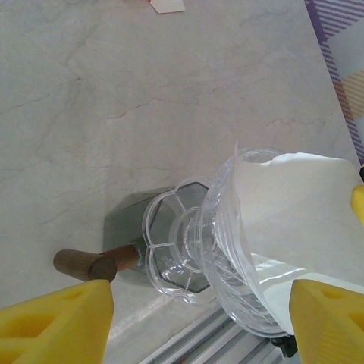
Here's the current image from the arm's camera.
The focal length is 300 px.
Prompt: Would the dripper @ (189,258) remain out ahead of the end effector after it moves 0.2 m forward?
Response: No.

